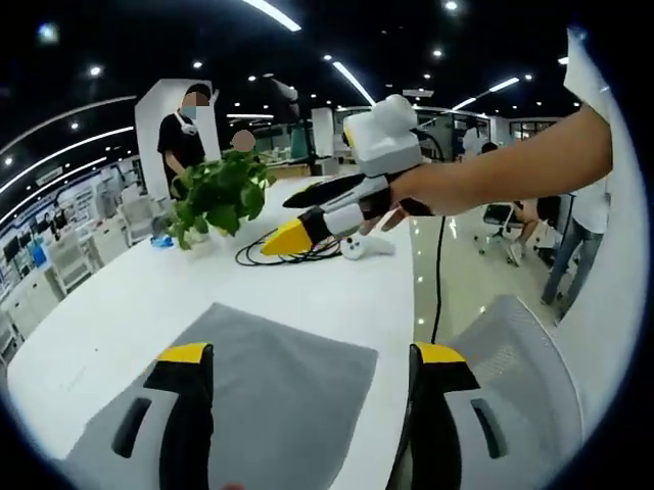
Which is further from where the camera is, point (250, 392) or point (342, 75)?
point (342, 75)

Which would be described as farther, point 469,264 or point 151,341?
point 469,264

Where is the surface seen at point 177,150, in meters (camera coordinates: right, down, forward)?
(-1.002, -0.672, 1.144)

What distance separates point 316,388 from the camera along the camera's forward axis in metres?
0.24

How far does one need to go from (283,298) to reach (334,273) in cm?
13.0

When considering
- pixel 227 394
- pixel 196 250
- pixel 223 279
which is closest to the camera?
pixel 227 394

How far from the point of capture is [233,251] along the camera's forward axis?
24.42 inches

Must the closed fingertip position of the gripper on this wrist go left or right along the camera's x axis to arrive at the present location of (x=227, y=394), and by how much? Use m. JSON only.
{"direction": "left", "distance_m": 0.129}

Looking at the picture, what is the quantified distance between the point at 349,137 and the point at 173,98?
142.90 inches

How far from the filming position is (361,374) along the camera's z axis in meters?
0.26

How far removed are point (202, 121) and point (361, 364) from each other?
4.18m

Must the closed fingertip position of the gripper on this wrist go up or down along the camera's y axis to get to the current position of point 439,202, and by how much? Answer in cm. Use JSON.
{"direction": "up", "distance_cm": 8.9}

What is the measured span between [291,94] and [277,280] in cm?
179.8

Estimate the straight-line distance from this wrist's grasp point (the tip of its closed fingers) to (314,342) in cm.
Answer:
21.5

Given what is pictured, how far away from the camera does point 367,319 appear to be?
351 mm

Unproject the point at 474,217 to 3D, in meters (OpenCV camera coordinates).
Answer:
(2.370, -0.460, 2.735)

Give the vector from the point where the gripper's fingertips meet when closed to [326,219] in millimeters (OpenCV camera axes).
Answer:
(6, -71, 34)

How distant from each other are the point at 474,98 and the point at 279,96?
5.75m

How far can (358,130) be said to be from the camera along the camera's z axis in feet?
0.51

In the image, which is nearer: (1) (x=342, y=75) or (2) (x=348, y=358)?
(2) (x=348, y=358)

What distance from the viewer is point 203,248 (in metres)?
0.66

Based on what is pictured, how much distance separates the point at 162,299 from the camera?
421 millimetres

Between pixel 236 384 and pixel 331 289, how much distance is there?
258mm

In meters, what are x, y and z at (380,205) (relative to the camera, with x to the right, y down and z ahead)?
(0.047, -0.034, 0.167)

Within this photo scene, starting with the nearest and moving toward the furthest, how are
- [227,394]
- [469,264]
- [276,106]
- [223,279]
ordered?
[227,394]
[223,279]
[276,106]
[469,264]

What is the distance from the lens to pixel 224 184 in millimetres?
534

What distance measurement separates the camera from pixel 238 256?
58.6 cm
